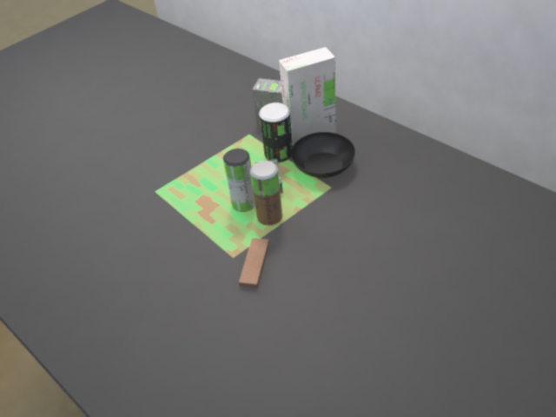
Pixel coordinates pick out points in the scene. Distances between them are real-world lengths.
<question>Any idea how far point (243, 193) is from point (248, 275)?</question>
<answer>~7.2 inches</answer>
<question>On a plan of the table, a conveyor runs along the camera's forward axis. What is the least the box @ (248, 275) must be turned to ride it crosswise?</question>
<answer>~79°</answer>
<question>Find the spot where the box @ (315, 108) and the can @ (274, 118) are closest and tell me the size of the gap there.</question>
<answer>~0.4 inches</answer>
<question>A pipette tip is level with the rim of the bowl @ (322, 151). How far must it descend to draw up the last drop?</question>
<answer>~1.4 inches</answer>
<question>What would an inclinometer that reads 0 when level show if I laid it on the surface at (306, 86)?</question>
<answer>~90°</answer>
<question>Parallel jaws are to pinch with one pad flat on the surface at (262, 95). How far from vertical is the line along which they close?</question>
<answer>~90°</answer>
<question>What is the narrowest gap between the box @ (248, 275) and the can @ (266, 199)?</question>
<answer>~1.7 inches</answer>
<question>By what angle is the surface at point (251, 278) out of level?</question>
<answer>~1°</answer>
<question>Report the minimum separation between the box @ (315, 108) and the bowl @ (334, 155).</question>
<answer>~0.8 inches</answer>
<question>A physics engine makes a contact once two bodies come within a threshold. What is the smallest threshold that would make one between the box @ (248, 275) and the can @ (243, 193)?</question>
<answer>~3.3 inches</answer>
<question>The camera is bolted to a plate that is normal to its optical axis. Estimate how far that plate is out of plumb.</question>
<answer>~45°</answer>
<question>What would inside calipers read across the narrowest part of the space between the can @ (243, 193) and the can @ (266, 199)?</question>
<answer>~0.6 inches</answer>
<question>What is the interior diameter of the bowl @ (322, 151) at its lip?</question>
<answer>~5.4 inches</answer>
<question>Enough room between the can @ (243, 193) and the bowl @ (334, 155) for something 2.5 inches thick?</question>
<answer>yes</answer>
